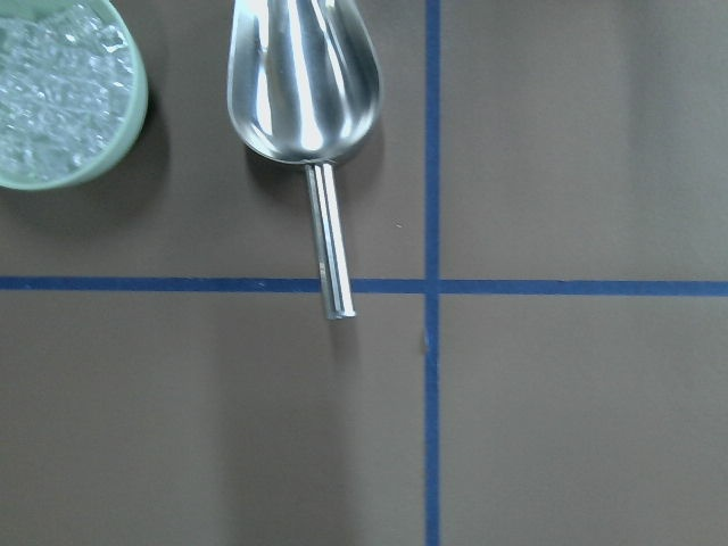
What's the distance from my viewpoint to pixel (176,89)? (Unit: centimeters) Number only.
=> 37.3
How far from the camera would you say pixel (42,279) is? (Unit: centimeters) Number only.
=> 37.6
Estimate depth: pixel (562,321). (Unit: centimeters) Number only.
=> 35.8
